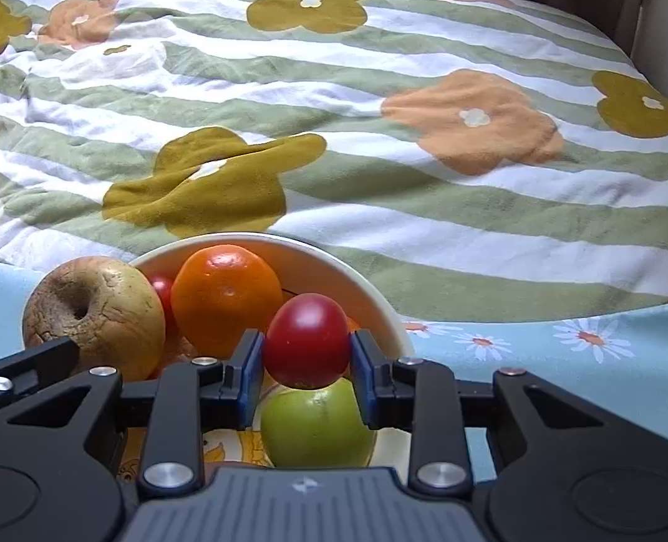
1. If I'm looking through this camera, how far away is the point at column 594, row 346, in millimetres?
Approximately 276 millimetres.
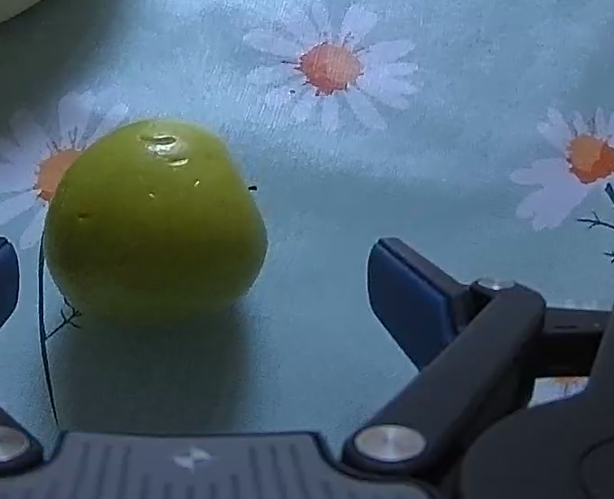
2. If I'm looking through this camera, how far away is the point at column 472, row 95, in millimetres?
Approximately 228 millimetres.
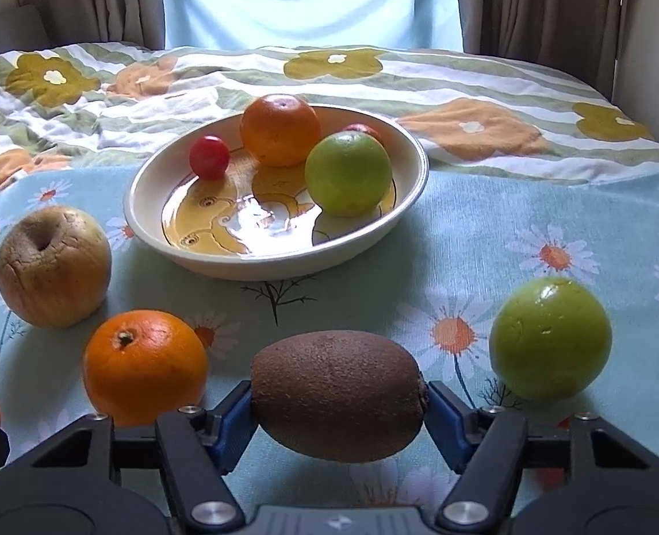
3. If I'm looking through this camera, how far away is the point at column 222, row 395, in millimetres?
Approximately 188 millimetres.
